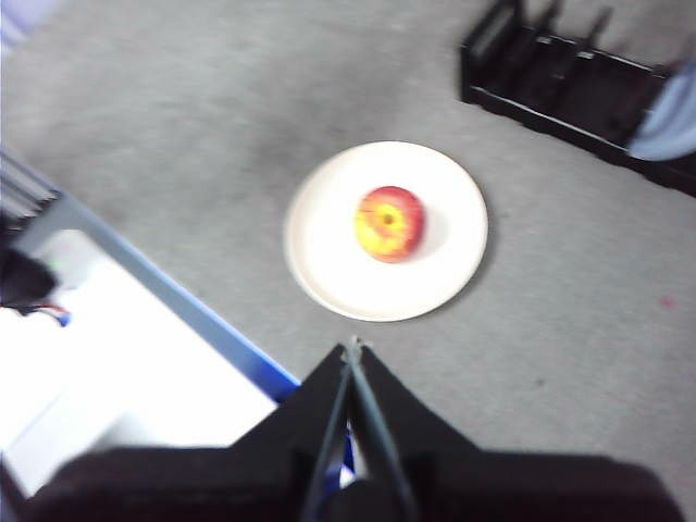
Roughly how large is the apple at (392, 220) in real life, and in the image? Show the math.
Physical size: about 6.8 cm
Edges: (364, 249), (415, 197)
Size in the image = sqrt((415 - 364)^2 + (249 - 197)^2) = 73 px
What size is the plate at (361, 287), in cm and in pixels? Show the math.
Physical size: about 20.4 cm
Edges: (285, 231), (486, 231)
Size in the image = 486 - 285 = 201 px
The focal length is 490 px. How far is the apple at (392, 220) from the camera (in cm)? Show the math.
Distance from the camera = focal length * physical size / size in the image = 490 * 6.8 / 73 = 45.6 cm
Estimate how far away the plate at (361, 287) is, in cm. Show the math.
Distance from the camera = focal length * physical size / size in the image = 490 * 20.4 / 201 = 49.7 cm
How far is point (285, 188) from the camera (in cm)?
56.3
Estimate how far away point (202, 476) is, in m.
0.053
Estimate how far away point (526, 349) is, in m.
0.443
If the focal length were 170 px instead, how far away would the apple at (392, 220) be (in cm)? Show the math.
Distance from the camera = focal length * physical size / size in the image = 170 * 6.8 / 73 = 15.8 cm
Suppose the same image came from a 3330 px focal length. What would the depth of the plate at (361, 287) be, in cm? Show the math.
Distance from the camera = focal length * physical size / size in the image = 3330 * 20.4 / 201 = 338.0 cm
